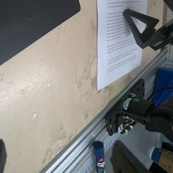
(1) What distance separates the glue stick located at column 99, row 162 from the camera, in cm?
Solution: The depth is 37.7 cm.
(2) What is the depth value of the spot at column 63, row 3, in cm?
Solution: Estimated at 20.1 cm.
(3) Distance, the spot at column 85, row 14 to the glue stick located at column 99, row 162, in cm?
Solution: Roughly 32.5 cm.
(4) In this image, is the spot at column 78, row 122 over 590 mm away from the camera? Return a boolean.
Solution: False
